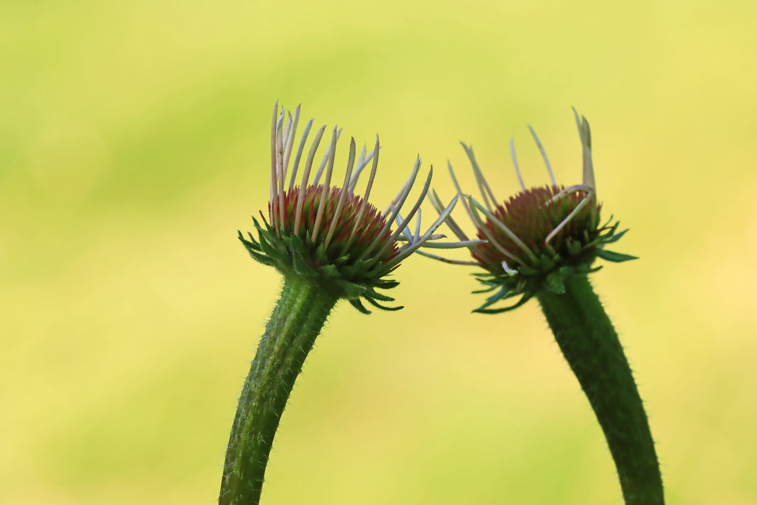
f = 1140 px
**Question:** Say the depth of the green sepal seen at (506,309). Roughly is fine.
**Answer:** 19 cm

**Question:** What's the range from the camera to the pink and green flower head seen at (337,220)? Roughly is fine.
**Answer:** 17 cm

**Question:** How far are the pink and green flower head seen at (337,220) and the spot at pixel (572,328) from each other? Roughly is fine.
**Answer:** 5 cm

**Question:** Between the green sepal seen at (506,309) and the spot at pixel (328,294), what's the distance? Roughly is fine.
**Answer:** 3 cm

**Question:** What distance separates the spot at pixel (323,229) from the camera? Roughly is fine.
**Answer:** 17 cm

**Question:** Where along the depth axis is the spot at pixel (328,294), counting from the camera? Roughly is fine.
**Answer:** 17 cm

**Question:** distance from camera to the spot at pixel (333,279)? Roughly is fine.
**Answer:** 17 cm

